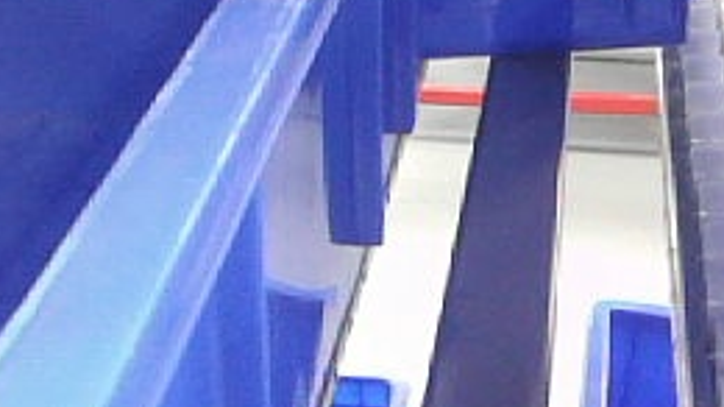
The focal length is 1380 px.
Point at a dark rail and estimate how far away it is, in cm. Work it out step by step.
Location: (491, 319)
Edges: (442, 308), (552, 325)
Span in the image = √((552 − 442)² + (325 − 308)²) = 111 px
Physical span ≈ 4.0 cm
Distance from the camera = focal length × physical span ÷ span in the image = 1380 × 4.0 ÷ 111 = 49.7 cm
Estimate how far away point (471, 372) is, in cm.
45.2
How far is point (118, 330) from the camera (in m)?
0.191
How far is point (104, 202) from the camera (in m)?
0.221
